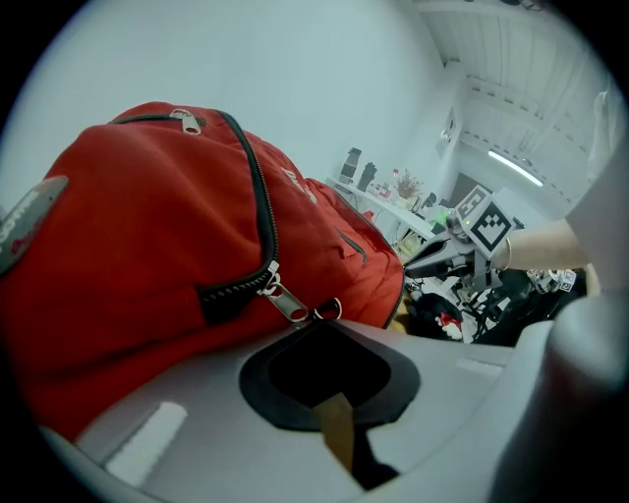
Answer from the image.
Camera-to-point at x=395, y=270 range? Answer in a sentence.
Along the camera's viewing axis, the point at x=395, y=270 is 8.9 inches out.
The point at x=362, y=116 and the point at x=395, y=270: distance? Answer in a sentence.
A straight line from the point at x=362, y=116 to the point at x=395, y=270 would be 47.2 inches long.
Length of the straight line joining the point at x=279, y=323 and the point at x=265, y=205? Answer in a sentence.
In the real scene, the point at x=279, y=323 and the point at x=265, y=205 are separated by 3.2 inches, point to point.
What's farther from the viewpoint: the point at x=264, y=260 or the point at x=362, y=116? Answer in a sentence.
Between the point at x=362, y=116 and the point at x=264, y=260, the one that lies farther from the camera is the point at x=362, y=116.
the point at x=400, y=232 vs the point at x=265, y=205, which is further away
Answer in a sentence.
Of the two, the point at x=400, y=232 and the point at x=265, y=205, the farther is the point at x=400, y=232.
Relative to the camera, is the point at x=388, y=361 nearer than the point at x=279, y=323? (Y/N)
Y
